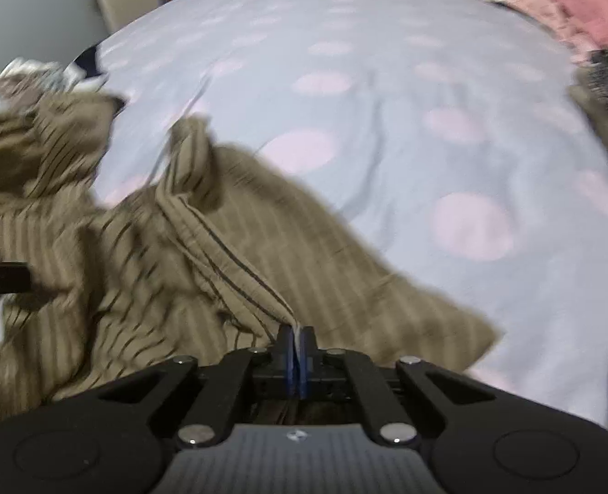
Q1. Give me the range from the camera to the point at 267,121. (in cm)
A1. 34.1 centimetres

Q2. For this image, is the point at 479,226 less than 9 centimetres away from the camera? Reply YES or NO.
A2. NO

Q3. Guess how far the point at 388,255 is from the lens. (in cm)
A3. 22.3 centimetres

Q4. How far does the camera sit from the point at 66,46 (cm)?
A4. 128.2 centimetres

Q5. What's the camera depth reading for the point at 246,233 (cm)?
A5. 19.9 centimetres

Q6. So how far away from us is the point at 371,310 in this picture (cm)?
A6. 16.5 centimetres

Q7. What is the true 3D distance from the point at 371,310 to the point at 563,89 (cm)?
A7. 49.7 centimetres

